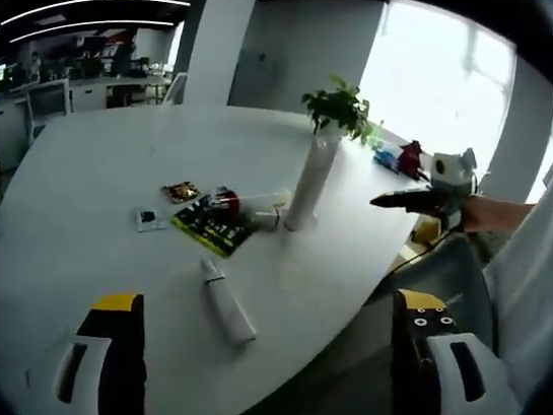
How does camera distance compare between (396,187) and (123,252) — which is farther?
(396,187)

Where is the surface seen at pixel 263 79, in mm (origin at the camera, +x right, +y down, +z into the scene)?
(-204, -2107, 3109)

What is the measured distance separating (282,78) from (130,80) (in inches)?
86.44

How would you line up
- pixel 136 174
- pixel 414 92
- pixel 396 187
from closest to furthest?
pixel 136 174 → pixel 396 187 → pixel 414 92

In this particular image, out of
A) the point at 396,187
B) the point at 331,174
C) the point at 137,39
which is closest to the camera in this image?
the point at 331,174

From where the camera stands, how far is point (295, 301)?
0.893 feet

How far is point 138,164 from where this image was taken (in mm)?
428

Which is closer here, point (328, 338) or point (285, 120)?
point (328, 338)

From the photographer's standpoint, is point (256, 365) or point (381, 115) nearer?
point (256, 365)

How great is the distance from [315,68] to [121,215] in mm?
3052

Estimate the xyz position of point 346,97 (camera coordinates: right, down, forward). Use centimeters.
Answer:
(36.3, -55.4, 95.6)

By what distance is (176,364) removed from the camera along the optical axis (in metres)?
0.159

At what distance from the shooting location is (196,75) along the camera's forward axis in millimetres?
2346

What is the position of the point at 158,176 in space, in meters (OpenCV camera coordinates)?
(-0.257, -0.067, 0.418)

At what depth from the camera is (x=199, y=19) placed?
5.991 feet

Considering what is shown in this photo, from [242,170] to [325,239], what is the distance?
0.900ft

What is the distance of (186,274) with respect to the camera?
0.845ft

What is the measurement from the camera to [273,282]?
0.953ft

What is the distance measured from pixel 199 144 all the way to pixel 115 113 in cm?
54.6

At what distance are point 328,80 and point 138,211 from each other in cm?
290.0

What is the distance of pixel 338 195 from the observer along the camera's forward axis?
22.74 inches

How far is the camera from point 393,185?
2.730 ft

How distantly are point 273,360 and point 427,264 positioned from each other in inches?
10.76
